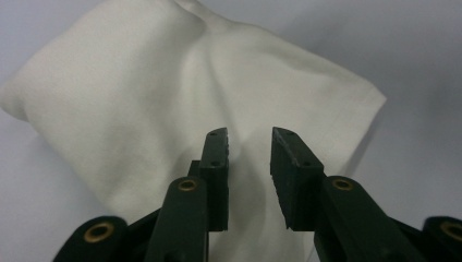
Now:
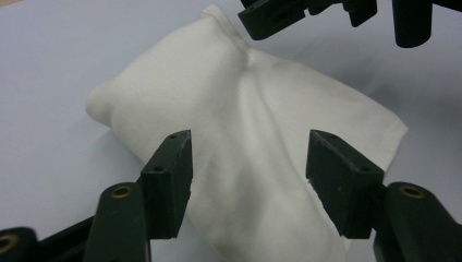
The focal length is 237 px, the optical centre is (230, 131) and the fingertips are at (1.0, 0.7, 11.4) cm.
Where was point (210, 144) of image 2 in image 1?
[136, 135]
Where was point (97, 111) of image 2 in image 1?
[11, 107]
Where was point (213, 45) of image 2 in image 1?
[143, 15]
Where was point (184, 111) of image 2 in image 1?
[101, 99]
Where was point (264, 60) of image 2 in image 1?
[218, 26]
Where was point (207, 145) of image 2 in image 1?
[133, 138]
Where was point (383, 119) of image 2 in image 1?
[355, 91]
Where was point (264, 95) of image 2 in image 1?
[214, 70]
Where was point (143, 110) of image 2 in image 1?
[55, 102]
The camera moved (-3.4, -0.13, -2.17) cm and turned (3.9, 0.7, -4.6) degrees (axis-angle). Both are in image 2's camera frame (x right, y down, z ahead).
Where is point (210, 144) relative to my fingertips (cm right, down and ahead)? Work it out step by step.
Match in image 1: (136, 135)
Lens distortion: small
Without the rotation = (136, 135) rotated by (-3.9, -0.7, 4.6) degrees = (132, 143)
Disparity in x = 132 − 210 = -78 px
Pixels from centre = 132 − 230 = -98 px
Depth = (focal length × move right − pixels from centre × move ahead) / disparity = (237 × (-3.4) − (-98) × (-2.17)) / (-78) = (-805.8 − 212.66) / (-78) = -1018.46 / (-78) = 13.1 cm
Right of the camera = (x − centre x) × depth / focal length = (210 − 230) × 13.1 / 237 = -1.1 cm
Down from the camera = (y − centre y) × depth / focal length = (144 − 131) × 13.1 / 237 = 0.7 cm
From the fingertips = (right, down, depth) − fingertips = (-1.1, 0.7, 13.1) − (1.0, 0.7, 11.4) = (-2.1, 0.0, 1.7) cm
Between the fingers? no
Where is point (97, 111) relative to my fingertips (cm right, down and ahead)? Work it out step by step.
Match in image 1: (11, 107)
Lens distortion: small
Without the rotation = (11, 107) rotated by (-3.9, -0.7, 4.6) degrees = (9, 105)
Disparity in x = 9 − 97 = -88 px
Pixels from centre = 9 − 230 = -221 px
Depth = (focal length × move right − pixels from centre × move ahead) / disparity = (237 × (-3.4) − (-221) × (-2.17)) / (-88) = (-805.8 − 479.57) / (-88) = -1285.37 / (-88) = 14.6 cm
Right of the camera = (x − centre x) × depth / focal length = (97 − 230) × 14.6 / 237 = -8.2 cm
Down from the camera = (y − centre y) × depth / focal length = (111 − 131) × 14.6 / 237 = -1.2 cm
From the fingertips = (right, down, depth) − fingertips = (-8.2, -1.2, 14.6) − (1.0, 0.7, 11.4) = (-9.2, -1.9, 3.2) cm
Between the fingers? no
